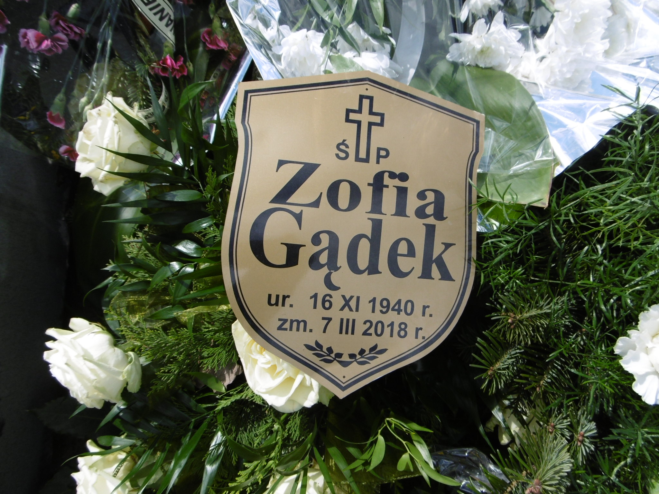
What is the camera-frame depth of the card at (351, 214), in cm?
37.1
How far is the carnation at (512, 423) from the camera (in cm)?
45.5
